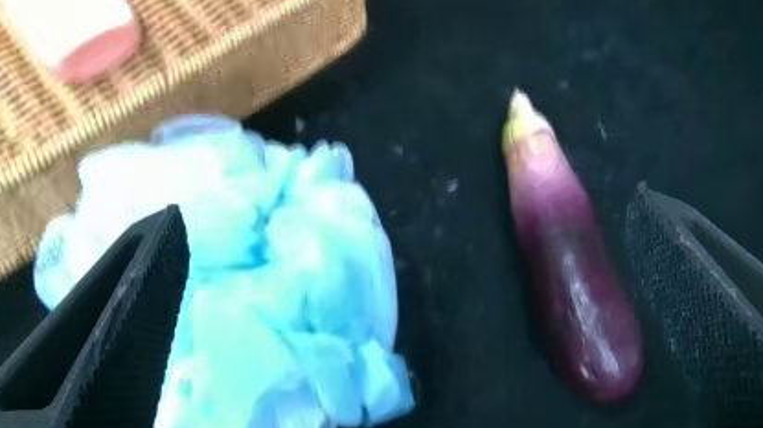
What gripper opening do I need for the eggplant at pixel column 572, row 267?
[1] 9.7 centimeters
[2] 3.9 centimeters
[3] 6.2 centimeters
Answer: [2]
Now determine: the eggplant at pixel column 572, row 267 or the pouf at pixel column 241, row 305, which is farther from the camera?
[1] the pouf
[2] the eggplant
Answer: [2]
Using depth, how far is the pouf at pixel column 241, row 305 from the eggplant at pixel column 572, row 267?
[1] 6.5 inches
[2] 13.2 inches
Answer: [1]
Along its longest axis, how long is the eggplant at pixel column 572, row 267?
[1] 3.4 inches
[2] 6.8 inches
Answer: [2]
